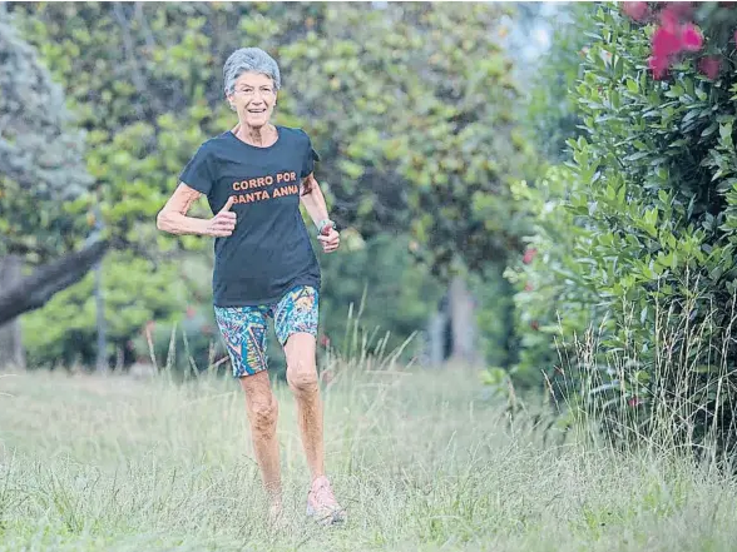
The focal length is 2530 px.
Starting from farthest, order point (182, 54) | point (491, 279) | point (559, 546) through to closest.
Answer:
point (491, 279)
point (182, 54)
point (559, 546)

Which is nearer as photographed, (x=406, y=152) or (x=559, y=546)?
(x=559, y=546)

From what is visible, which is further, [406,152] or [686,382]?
[406,152]

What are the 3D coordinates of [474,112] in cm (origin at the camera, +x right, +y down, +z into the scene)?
(101, -156, 2401)

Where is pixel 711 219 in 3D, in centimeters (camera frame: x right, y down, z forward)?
(160, -26, 1185)

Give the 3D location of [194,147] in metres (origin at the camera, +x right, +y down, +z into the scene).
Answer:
(-1.56, -1.16, 22.69)

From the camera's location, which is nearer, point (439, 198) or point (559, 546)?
point (559, 546)

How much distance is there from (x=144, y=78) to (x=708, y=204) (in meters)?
12.7

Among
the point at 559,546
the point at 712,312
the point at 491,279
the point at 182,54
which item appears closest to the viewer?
the point at 559,546

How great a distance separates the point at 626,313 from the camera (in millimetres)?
11916

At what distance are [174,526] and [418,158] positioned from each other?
507 inches

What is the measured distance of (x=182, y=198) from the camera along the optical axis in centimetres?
1109

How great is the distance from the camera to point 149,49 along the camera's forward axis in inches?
932

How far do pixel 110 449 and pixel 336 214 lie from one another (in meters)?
8.08

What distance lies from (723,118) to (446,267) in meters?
15.4

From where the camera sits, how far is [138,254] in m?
26.4

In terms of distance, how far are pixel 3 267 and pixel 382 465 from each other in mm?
19073

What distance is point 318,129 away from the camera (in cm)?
2289

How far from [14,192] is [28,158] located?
54.5 inches

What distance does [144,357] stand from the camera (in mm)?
30964

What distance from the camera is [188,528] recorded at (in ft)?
33.9

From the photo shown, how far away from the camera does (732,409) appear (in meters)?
11.8

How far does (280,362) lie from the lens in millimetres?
27447
